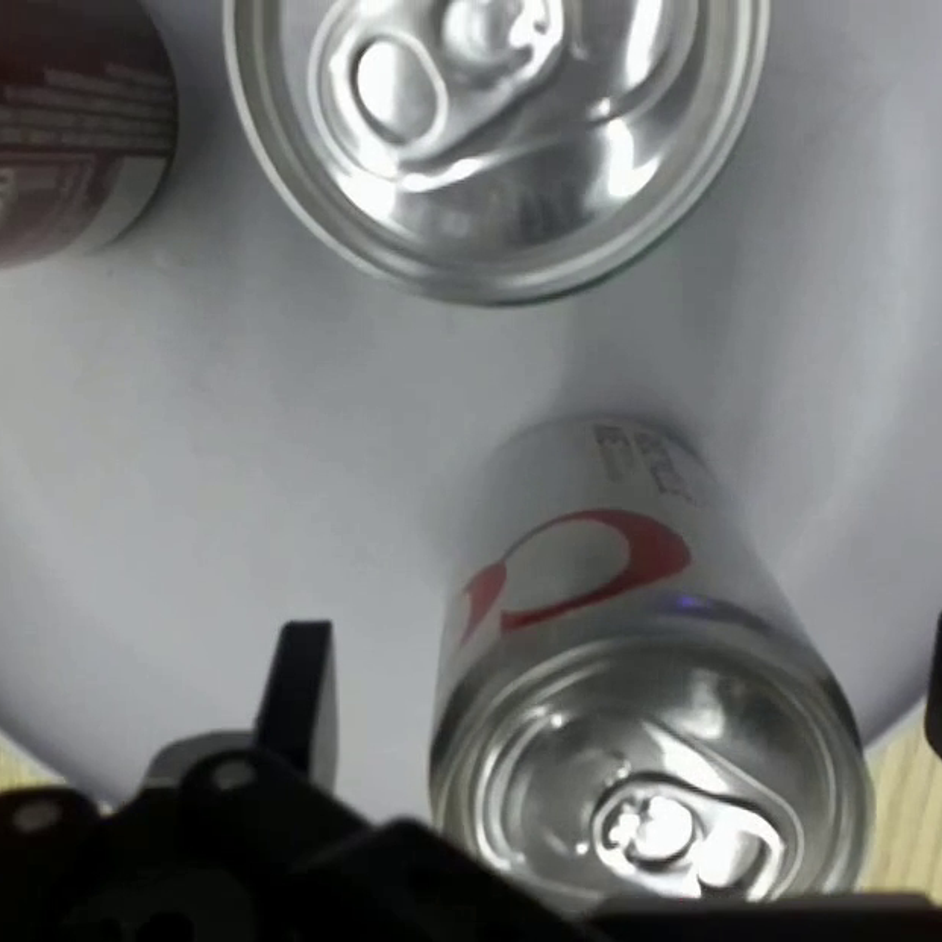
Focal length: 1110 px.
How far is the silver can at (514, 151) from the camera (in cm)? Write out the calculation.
Physical size ~ 4.9 cm
Edges: (257, 151), (730, 151)
Apparent size = 730 - 257 = 473 px
Distance = focal length * physical size / apparent size = 1110 * 4.9 / 473 = 11.5 cm
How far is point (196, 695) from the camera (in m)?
0.253
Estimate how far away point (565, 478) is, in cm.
18.6
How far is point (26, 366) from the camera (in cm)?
23.3
